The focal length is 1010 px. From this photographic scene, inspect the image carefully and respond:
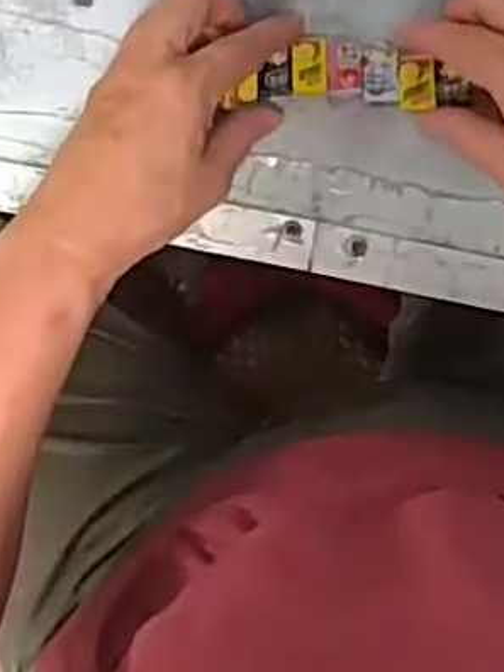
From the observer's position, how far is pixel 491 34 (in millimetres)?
418

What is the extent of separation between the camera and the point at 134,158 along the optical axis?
16.46 inches

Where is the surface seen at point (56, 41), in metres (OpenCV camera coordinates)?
(-0.100, -0.150, 0.494)

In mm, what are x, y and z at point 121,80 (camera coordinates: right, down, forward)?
(-57, -112, 431)

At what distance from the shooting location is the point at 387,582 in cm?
34.2

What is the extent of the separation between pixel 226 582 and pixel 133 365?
0.670 ft

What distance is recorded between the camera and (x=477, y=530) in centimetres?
37.3

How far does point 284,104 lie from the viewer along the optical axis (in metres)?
0.483

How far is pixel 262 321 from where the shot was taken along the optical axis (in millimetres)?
667

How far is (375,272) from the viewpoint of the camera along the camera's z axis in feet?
1.613

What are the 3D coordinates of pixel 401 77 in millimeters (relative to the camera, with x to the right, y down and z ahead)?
(72, -124, 474)

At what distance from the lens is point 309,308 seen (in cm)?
66.9

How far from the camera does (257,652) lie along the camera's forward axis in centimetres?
31.7
